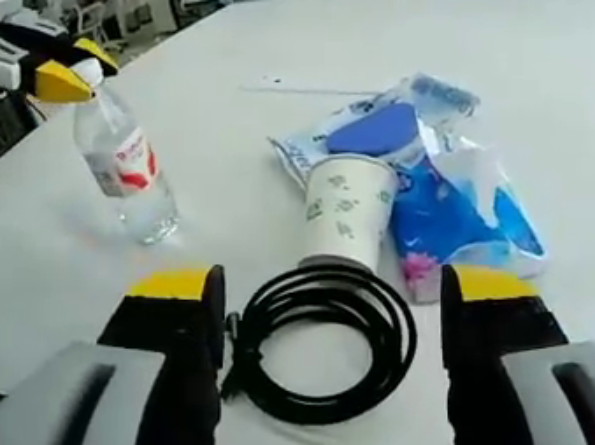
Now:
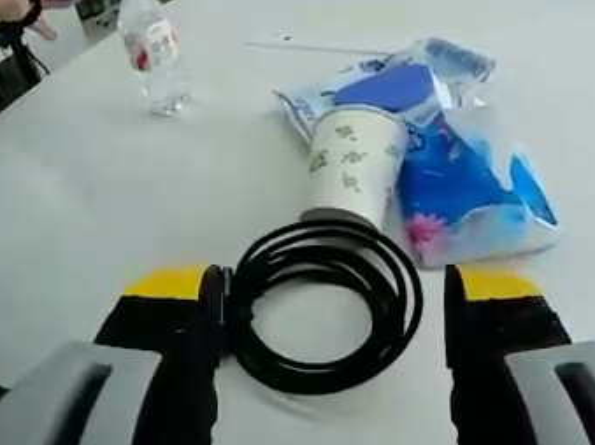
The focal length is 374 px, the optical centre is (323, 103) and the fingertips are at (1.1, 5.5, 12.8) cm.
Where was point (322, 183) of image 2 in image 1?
[318, 230]
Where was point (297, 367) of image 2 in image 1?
[303, 400]
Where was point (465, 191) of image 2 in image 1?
[453, 230]
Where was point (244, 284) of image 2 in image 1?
[251, 327]
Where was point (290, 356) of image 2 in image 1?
[296, 391]
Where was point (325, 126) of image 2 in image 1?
[319, 175]
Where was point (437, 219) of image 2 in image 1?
[429, 257]
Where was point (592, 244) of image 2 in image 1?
[578, 267]
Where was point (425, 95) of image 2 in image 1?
[412, 136]
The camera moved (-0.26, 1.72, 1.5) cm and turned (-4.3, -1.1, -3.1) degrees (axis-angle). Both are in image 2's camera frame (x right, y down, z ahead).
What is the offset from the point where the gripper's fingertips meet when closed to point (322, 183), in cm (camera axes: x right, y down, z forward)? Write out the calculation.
In image 1: (318, 230)
Lens distortion: too large to triangulate
Depth ~ 22.9 cm
Right of the camera = (x - centre x) * depth / focal length = (322 - 323) * 22.9 / 374 = -0.1 cm
Down from the camera = (y - centre y) * depth / focal length = (183 - 103) * 22.9 / 374 = 4.9 cm
From the fingertips = (right, down, depth) - fingertips = (-0.1, 4.9, 22.9) - (1.1, 5.5, 12.8) = (-1.2, -0.6, 10.1) cm
Between the fingers? no
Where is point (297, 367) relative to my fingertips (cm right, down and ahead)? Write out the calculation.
In image 1: (303, 400)
Lens distortion: too large to triangulate
Depth ~ 16.3 cm
Right of the camera ~ -1.4 cm
Down from the camera ~ 14.1 cm
From the fingertips = (right, down, depth) - fingertips = (-1.4, 14.1, 16.3) - (1.1, 5.5, 12.8) = (-2.5, 8.6, 3.5) cm
Between the fingers? no
